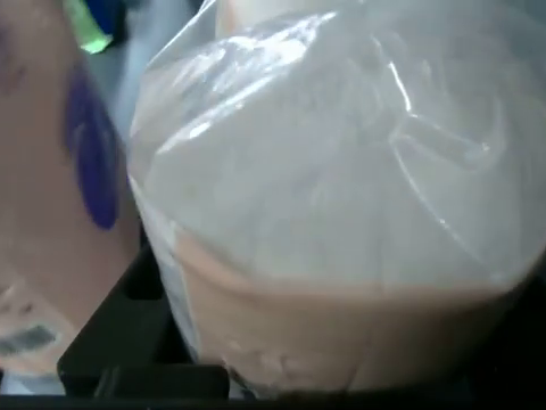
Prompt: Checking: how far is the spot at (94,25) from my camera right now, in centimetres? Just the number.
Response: 44.0

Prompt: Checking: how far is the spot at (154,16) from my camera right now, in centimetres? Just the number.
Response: 50.9

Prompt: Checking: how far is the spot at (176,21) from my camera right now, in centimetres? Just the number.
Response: 50.3

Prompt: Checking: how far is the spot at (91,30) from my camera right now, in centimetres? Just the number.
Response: 43.8

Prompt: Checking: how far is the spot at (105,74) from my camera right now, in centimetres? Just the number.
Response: 40.9

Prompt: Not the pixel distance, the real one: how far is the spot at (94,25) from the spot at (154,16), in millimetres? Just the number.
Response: 95

